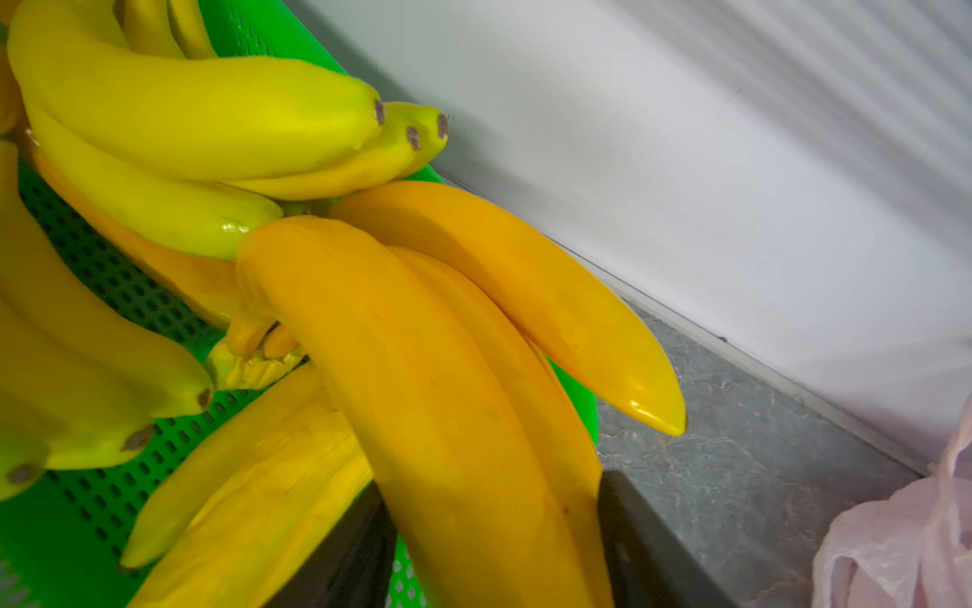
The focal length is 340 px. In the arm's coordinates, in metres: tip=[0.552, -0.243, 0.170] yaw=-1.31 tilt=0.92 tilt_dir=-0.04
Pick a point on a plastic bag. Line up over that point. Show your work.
Plastic bag: at (892, 558)
Spot straight below the gripper: (408, 470)
Offset right in the image ≈ 0.356 m
Offset up in the image ≈ -0.060 m
Image right, in the arm's axes = (cos(yaw), sin(yaw)) = (cos(-1.31), sin(-1.31)) = (0.258, -0.966)
Image up, in the arm's axes = (-sin(yaw), cos(yaw)) = (0.966, 0.258)
Move = offset right × image right + offset up × image up = 0.356 × (0.258, -0.966) + (-0.060) × (0.966, 0.258) = (0.034, -0.359) m
Target = tip + move = (0.552, -0.243) + (0.034, -0.359) = (0.586, -0.602) m
Length of the move = √(0.034² + (-0.359)²) = 0.361 m
Already lined up (within 0.02 m)? 0.361 ≥ 0.02, so no
